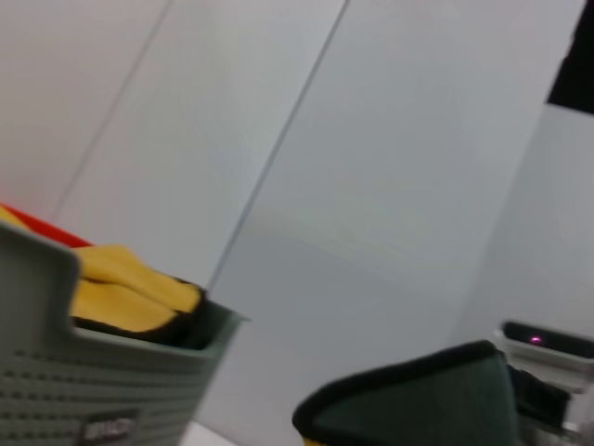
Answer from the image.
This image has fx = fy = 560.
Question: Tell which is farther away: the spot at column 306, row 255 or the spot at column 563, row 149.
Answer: spot at column 563, row 149

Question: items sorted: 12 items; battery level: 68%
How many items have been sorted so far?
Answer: 12 items

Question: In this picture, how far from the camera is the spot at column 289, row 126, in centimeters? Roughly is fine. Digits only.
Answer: 101

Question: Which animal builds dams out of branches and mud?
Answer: The beaver

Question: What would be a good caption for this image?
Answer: A grey basket of yellow and black items tilts into view against pale panels.

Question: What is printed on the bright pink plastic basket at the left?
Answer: The basket at the left is grey, not bright pink, and the label on it is too blurry to read.

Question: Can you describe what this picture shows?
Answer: A tilted, blurry view shows a grey plastic basket holding yellow and black items, a dark rounded object in the foreground, and pale panels behind them.

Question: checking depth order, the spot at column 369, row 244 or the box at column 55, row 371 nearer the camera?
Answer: box at column 55, row 371

